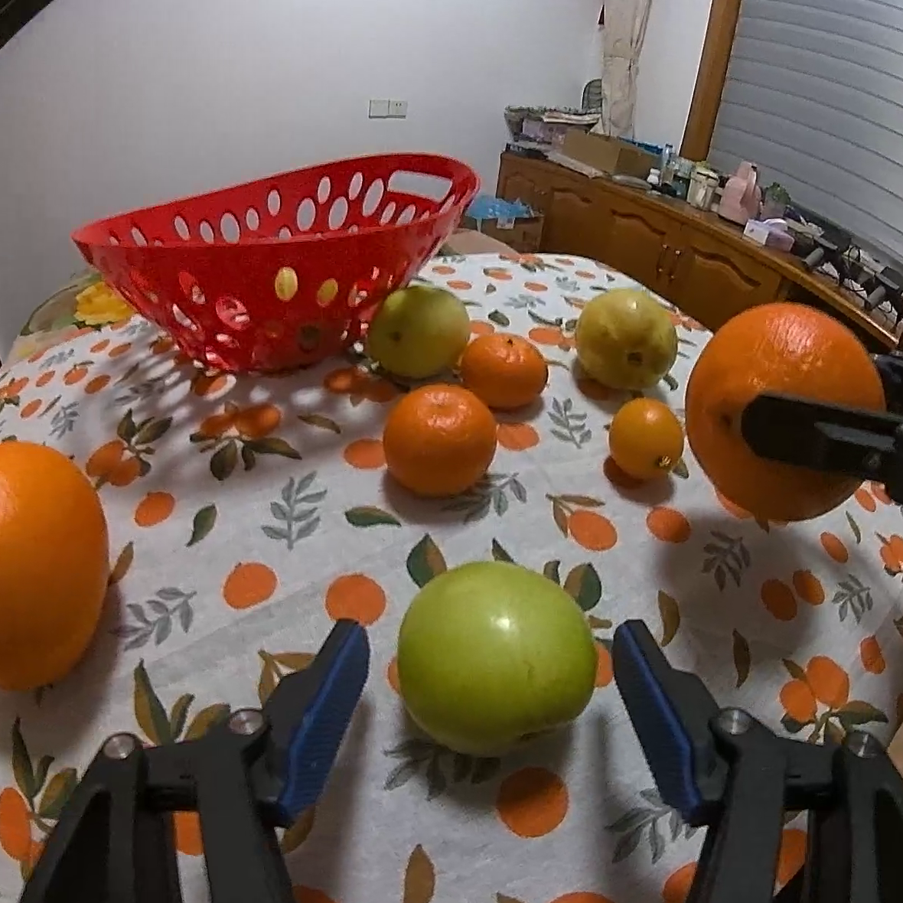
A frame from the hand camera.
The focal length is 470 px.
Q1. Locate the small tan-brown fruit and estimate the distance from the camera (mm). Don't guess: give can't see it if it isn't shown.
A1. can't see it

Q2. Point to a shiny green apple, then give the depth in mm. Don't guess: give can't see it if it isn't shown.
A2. <497, 654>, 97 mm

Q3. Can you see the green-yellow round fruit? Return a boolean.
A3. true

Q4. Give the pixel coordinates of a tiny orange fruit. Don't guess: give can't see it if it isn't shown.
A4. <647, 438>

